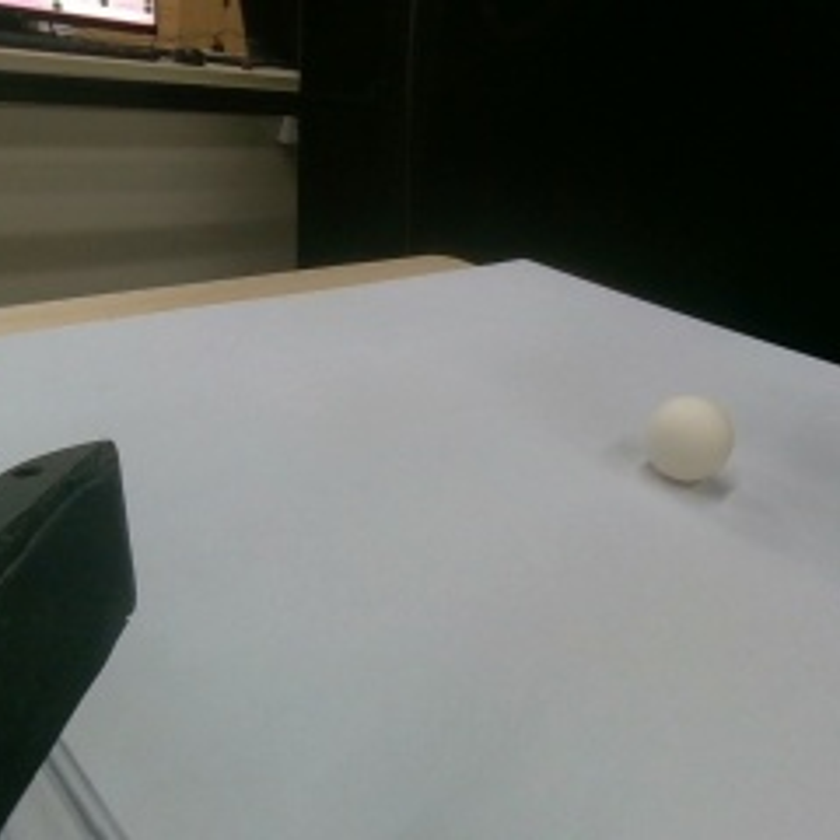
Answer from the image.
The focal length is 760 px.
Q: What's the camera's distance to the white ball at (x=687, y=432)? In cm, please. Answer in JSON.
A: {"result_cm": 34.0}
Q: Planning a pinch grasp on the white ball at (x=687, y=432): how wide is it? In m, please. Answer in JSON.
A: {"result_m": 0.037}
